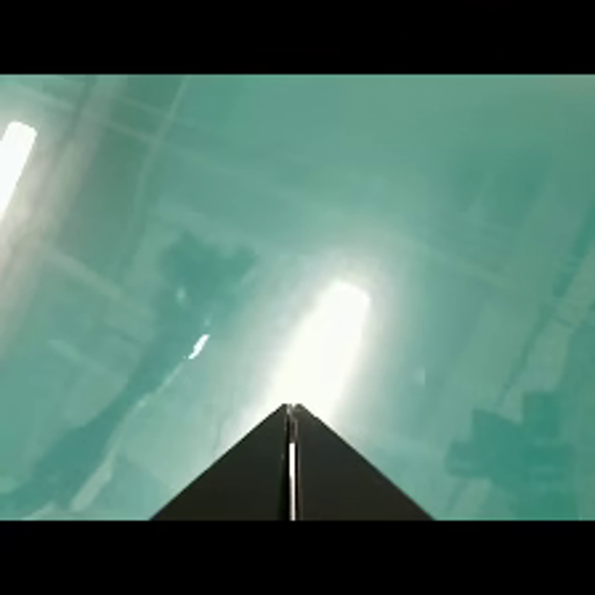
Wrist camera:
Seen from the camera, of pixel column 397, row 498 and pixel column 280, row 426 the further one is pixel column 280, row 426.
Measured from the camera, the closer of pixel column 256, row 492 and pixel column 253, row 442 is pixel column 256, row 492.
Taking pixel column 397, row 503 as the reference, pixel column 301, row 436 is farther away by 1.3 inches.
